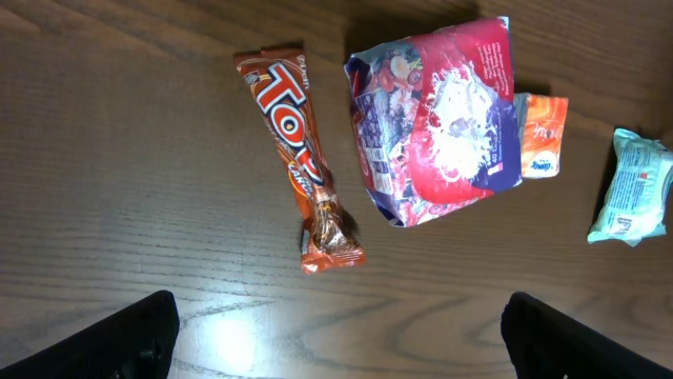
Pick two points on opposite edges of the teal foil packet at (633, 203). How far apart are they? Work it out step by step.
Actual size ≈ 11.8 cm
Edge pixels: (624, 242), (650, 140)
Apparent size = √((650 - 624)² + (242 - 140)²) = 105 px
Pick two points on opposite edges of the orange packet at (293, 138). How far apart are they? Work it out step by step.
Actual size ≈ 17.0 cm
Edge pixels: (267, 50), (331, 266)
Apparent size = √((331 - 267)² + (266 - 50)²) = 225 px
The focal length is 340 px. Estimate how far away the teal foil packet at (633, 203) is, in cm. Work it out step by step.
Distance = focal length × actual size / apparent size = 340 × 11.8 / 105 = 38.2 cm
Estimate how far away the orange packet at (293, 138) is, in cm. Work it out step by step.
Distance = focal length × actual size / apparent size = 340 × 17.0 / 225 = 25.7 cm
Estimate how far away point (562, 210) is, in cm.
37.2
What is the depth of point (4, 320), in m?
0.23
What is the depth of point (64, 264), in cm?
23.7
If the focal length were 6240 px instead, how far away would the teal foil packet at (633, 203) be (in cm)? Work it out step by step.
Distance = focal length × actual size / apparent size = 6240 × 11.8 / 105 = 701.3 cm
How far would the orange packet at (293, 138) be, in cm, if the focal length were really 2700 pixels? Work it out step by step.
Distance = focal length × actual size / apparent size = 2700 × 17.0 / 225 = 204.0 cm
